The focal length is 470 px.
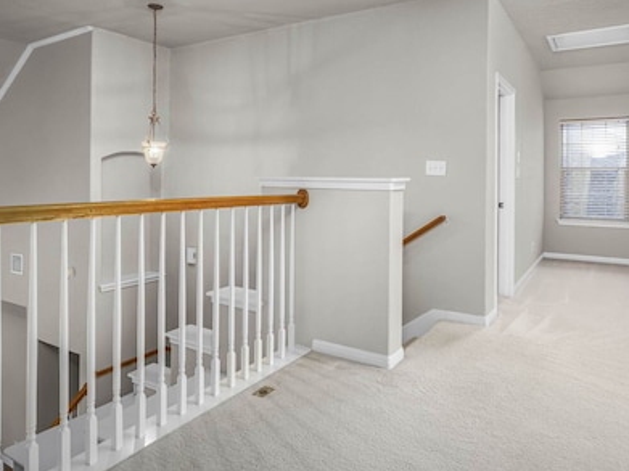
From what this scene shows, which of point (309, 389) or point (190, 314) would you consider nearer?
point (309, 389)

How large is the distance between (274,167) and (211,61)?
1.47 m

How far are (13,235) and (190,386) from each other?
3.64m

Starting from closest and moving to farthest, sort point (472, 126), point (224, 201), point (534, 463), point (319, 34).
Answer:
point (534, 463), point (224, 201), point (472, 126), point (319, 34)

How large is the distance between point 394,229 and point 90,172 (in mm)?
3428

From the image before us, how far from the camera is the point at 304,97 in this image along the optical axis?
4387 mm

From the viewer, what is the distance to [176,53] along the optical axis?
5.43m

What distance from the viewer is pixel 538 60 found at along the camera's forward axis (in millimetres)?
5463

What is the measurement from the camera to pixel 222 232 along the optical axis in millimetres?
5013

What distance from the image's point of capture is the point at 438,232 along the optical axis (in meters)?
3.73

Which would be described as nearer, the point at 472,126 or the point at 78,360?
the point at 472,126

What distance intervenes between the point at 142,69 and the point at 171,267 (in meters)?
2.24

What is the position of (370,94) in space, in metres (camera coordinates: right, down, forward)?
(0.48, -1.21, 3.95)

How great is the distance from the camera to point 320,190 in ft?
9.36

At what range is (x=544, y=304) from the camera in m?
4.16

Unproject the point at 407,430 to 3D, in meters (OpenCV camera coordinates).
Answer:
(0.42, 0.86, 2.13)

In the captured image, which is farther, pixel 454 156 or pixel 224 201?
pixel 454 156

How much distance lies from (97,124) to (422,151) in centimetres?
321

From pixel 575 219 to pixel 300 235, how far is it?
16.9 ft

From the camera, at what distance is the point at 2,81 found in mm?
5336

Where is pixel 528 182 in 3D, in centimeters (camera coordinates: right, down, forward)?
(243, -61, 523)

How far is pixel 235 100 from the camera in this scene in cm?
496

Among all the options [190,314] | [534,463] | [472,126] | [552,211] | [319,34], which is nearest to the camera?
[534,463]
